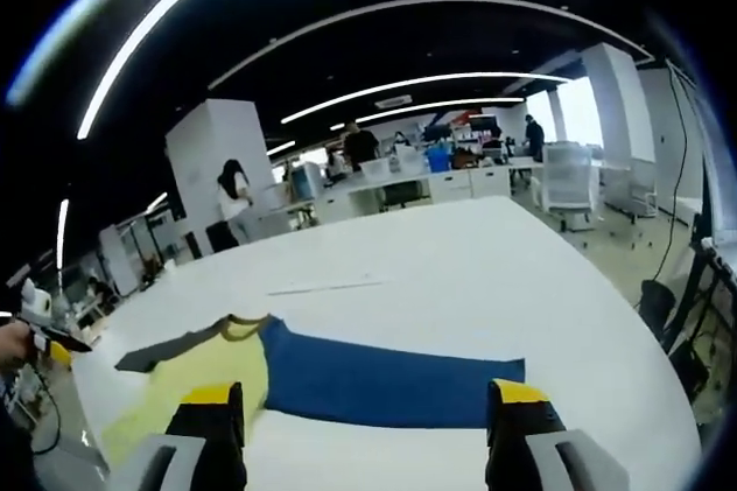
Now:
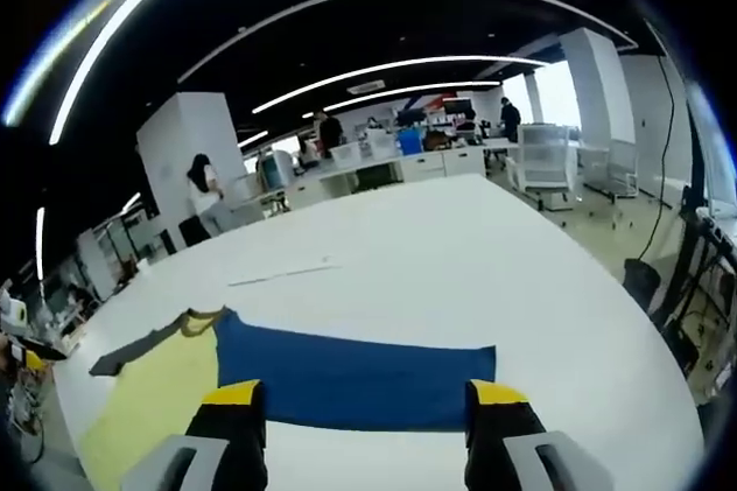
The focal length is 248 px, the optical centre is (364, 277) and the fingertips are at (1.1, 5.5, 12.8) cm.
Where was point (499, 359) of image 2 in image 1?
[527, 371]
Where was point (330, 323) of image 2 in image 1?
[373, 334]
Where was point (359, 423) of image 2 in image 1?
[400, 422]
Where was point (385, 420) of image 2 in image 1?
[424, 419]
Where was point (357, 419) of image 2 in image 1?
[398, 418]
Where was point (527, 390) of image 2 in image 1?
[548, 390]
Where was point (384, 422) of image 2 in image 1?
[423, 421]
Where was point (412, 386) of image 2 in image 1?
[449, 391]
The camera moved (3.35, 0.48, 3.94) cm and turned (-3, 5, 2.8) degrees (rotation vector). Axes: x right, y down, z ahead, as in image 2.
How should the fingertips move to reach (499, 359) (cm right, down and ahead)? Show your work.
Same point in image 1: (527, 371)
Lens distortion: too large to triangulate
Depth by eye: about 20.3 cm
Right of the camera: about 12.9 cm
Down from the camera: about 7.9 cm
From the fingertips = (right, down, depth) - fingertips = (12.9, 7.9, 20.3) - (1.1, 5.5, 12.8) = (11.8, 2.4, 7.5) cm
Between the fingers? no
